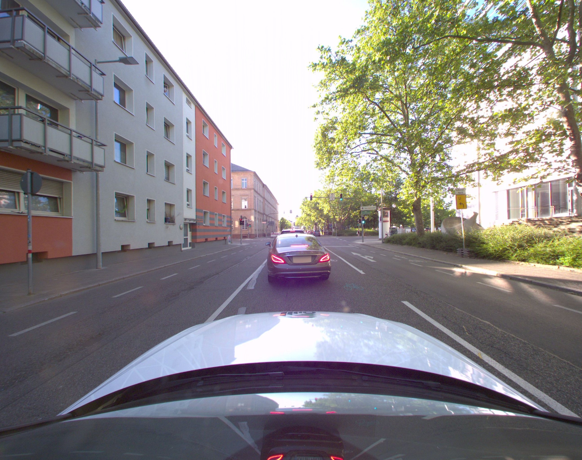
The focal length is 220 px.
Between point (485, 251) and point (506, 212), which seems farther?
point (506, 212)

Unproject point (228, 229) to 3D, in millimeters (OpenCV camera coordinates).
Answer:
(-8123, 134, 26456)

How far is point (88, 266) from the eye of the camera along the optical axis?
9002mm

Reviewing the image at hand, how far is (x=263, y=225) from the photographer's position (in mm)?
56350

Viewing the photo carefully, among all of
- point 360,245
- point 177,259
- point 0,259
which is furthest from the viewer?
point 360,245

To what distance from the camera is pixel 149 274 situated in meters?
8.50

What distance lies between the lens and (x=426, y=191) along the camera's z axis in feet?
58.5

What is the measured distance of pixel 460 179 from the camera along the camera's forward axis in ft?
55.0

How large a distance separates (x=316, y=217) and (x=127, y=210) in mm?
59053

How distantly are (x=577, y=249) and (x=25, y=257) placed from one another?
1735cm

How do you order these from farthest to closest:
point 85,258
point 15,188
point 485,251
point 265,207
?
point 265,207, point 485,251, point 85,258, point 15,188

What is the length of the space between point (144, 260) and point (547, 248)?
57.6 feet

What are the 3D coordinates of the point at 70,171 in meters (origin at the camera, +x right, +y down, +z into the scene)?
(-8.44, -2.10, 8.18)

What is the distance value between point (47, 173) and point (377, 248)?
19495 millimetres

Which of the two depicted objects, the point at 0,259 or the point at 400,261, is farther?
the point at 400,261

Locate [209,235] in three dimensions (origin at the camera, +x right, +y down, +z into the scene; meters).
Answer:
(-8.19, 0.60, 20.85)

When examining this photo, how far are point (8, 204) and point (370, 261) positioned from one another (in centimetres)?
1332

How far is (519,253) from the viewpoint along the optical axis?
28.2ft

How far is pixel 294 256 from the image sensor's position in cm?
580

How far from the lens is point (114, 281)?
7.35 metres

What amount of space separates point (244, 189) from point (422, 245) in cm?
3611

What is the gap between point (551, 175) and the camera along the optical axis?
776 cm
